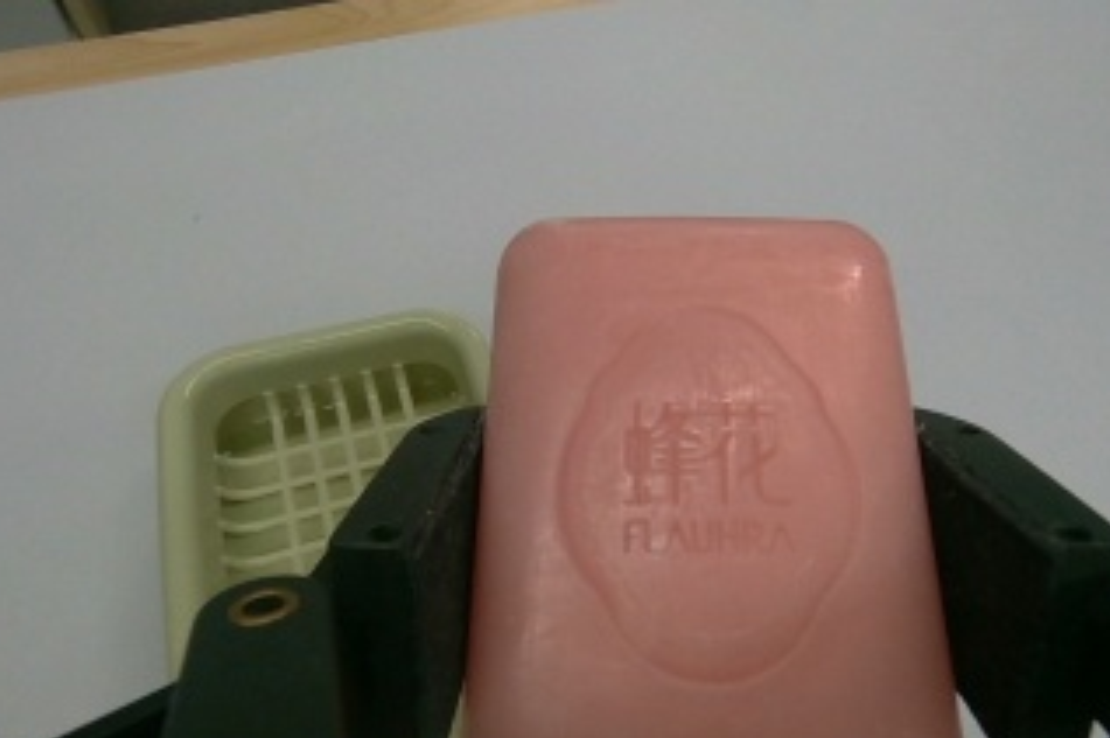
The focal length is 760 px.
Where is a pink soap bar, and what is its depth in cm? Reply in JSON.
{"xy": [709, 690], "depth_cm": 6.7}
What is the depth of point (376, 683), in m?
0.07
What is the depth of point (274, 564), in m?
0.19
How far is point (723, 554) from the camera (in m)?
0.07
